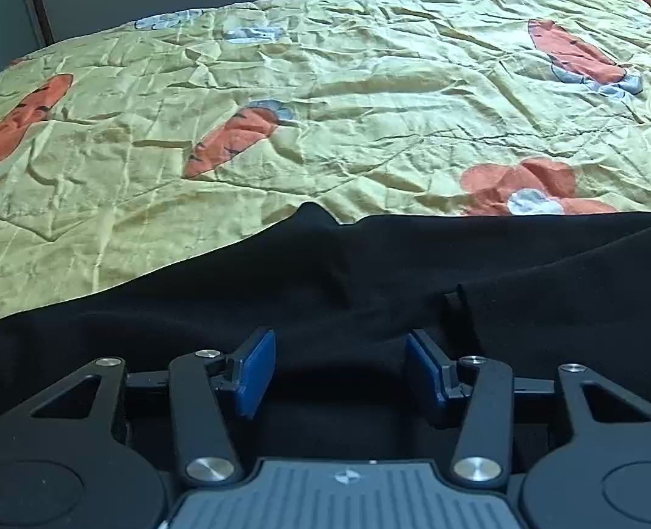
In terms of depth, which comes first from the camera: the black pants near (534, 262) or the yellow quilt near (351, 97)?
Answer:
The black pants
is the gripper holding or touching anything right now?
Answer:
it doesn't seem to be holding anything, as its jaws are open over some black cloth, though i can't tell if they're touching it.
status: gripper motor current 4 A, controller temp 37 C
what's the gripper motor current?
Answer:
4 A
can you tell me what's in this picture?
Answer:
an open gripper with blue-tipped fingers is over black fabric, with a pale yellow quilt with red and blue patterns behind it.
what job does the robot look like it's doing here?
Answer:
it looks like it's handling or folding a piece of black fabric laid out on a bed.
